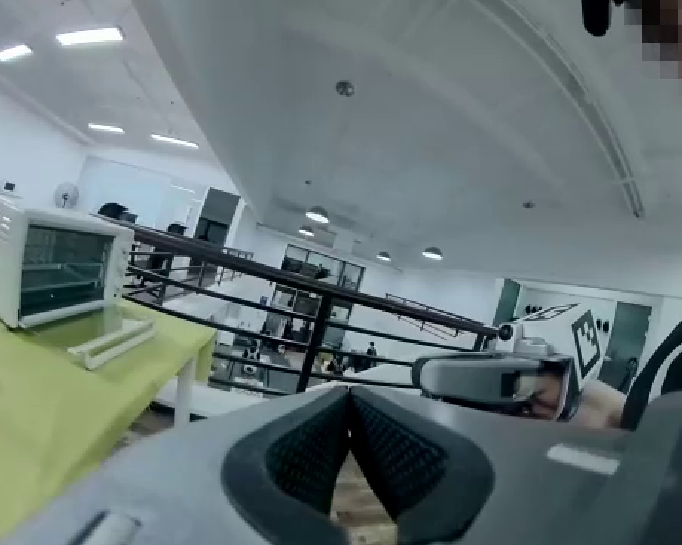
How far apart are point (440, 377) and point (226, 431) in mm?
128

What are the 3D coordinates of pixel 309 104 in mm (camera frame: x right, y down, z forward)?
(-363, -1923, 2227)

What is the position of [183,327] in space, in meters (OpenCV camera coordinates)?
(-0.570, 0.195, 0.705)

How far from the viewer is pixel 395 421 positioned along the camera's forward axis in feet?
0.236

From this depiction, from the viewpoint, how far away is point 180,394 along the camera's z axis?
2.248 ft

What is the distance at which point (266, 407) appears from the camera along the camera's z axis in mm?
77

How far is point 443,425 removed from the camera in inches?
2.38

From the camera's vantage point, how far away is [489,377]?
0.128m

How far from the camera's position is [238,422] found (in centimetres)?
6.6

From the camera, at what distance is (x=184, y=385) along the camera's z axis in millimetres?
682

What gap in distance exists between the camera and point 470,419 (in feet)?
0.197

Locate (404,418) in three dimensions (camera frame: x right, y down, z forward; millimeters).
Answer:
(23, 54, 72)

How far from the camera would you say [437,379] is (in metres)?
0.132
